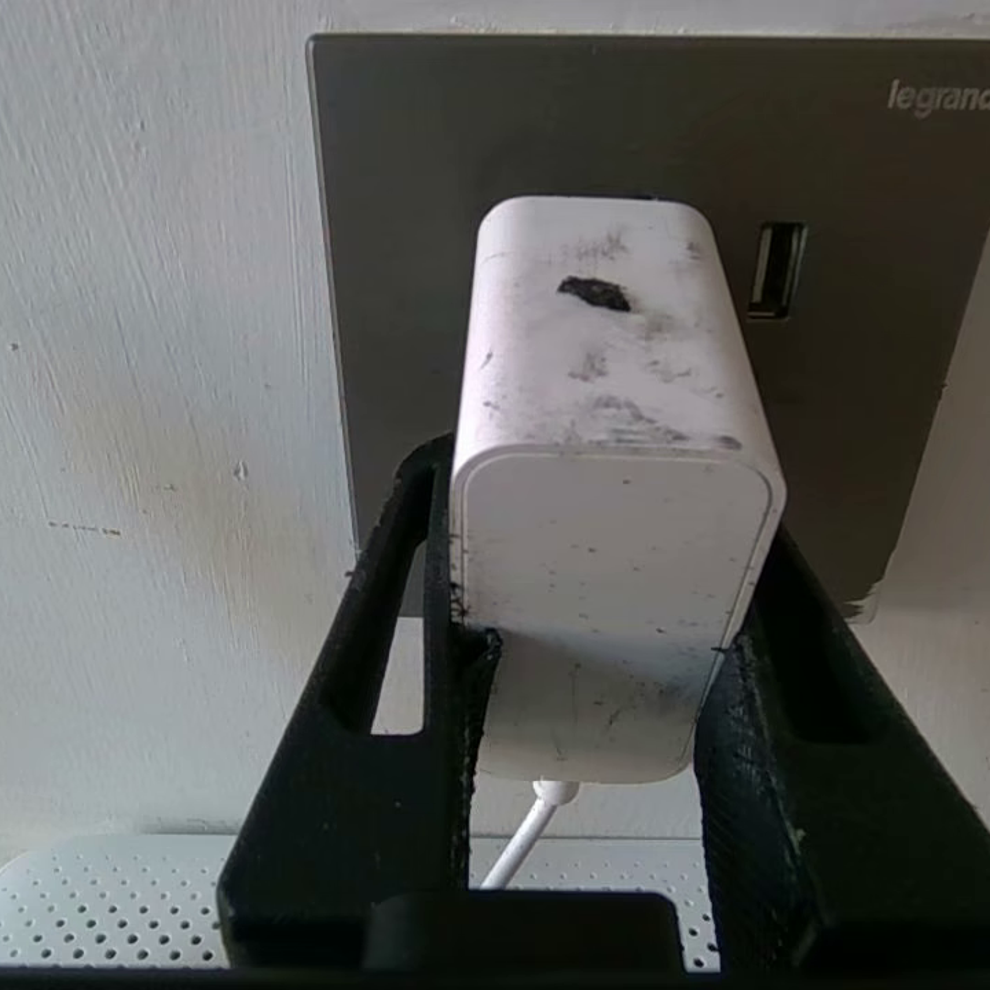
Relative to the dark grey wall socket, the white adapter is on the left in the image.
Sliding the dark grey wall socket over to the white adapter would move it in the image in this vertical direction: down.
